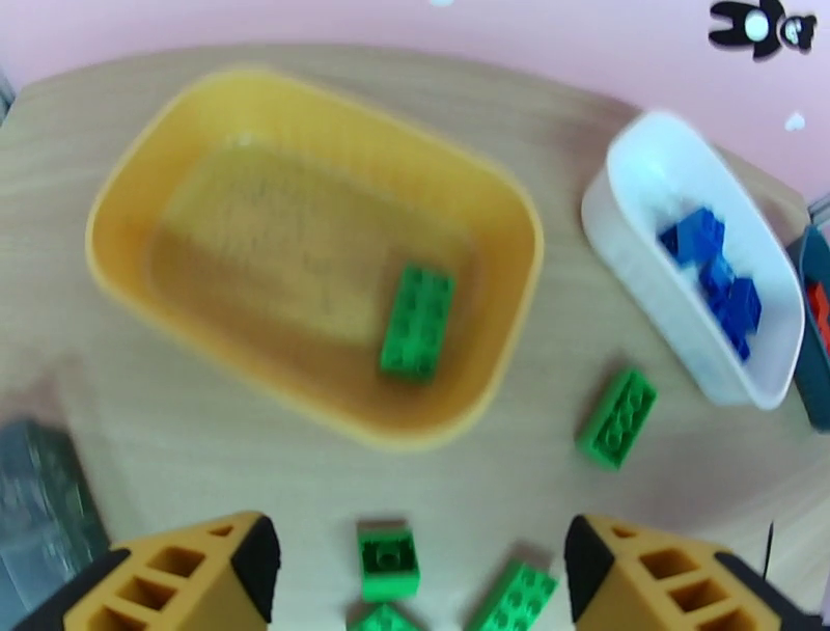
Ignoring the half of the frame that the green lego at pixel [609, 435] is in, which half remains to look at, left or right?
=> left
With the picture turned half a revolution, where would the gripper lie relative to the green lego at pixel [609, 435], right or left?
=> right
